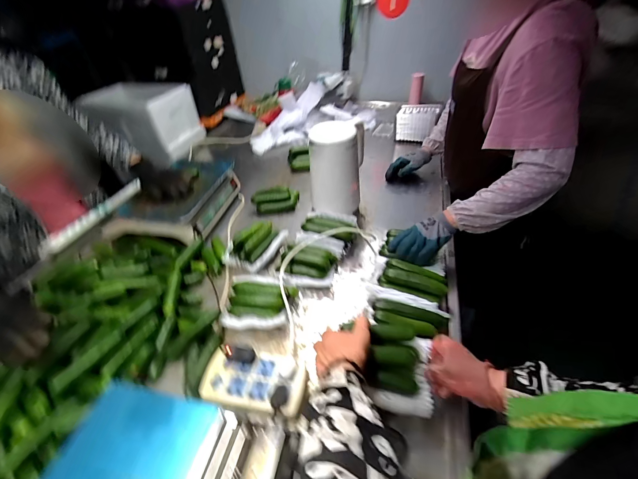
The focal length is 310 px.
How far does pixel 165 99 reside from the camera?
4.345 feet

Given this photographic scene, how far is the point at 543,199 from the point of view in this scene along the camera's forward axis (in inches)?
24.78

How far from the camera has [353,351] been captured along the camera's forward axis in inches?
18.37

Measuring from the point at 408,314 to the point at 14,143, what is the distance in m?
0.962

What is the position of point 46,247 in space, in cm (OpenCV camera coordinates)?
(-73.9, 2.1, 82.8)

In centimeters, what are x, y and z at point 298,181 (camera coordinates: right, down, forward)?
(-7.7, -21.6, 114.3)

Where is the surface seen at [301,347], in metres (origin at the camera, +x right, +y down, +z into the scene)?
(-0.037, 0.221, 0.629)

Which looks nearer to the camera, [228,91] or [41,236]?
[41,236]

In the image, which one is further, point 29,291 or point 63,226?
point 63,226

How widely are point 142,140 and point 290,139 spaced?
0.648 meters

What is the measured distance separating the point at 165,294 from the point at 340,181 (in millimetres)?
510

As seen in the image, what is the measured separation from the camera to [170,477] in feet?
1.097

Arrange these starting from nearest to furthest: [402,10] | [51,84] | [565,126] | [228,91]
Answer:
[565,126]
[51,84]
[402,10]
[228,91]

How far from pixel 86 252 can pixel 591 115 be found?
1.526 metres

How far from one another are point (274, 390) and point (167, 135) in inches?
48.52

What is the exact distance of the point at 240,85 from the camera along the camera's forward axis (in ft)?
5.532

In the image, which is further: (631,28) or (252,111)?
(252,111)

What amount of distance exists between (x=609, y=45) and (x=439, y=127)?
42.0 cm

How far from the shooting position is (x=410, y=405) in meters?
0.476

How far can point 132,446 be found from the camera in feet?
1.191

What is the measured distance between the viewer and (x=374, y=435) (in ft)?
1.088

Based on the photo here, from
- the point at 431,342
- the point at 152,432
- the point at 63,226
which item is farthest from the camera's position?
the point at 63,226

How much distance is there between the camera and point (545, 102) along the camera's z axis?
0.583 meters
